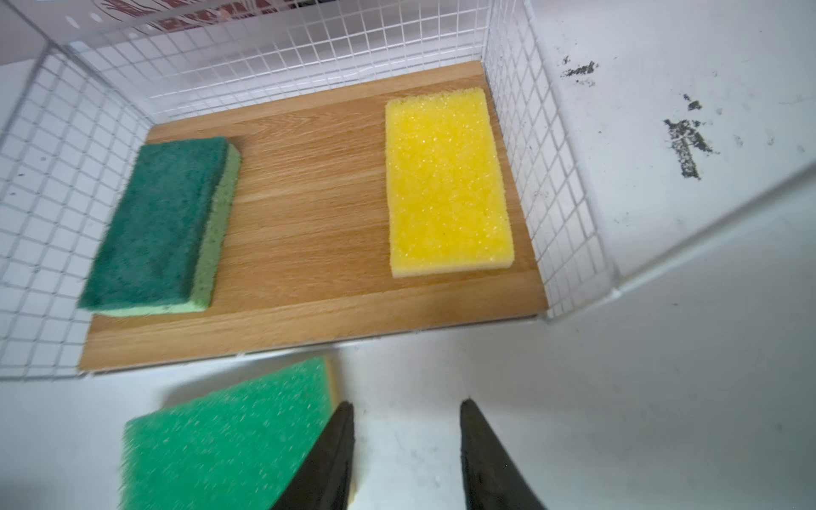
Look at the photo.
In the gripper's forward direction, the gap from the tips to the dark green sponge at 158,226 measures 11.4 cm.
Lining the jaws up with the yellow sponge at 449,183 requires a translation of 2.8 cm to the right and 4.4 cm up.
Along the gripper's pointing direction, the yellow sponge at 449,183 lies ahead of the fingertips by 10.8 cm.
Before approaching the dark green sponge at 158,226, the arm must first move 16.1 cm to the left and 1.7 cm up.
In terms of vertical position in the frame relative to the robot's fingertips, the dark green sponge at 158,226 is further up.
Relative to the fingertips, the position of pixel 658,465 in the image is lower.
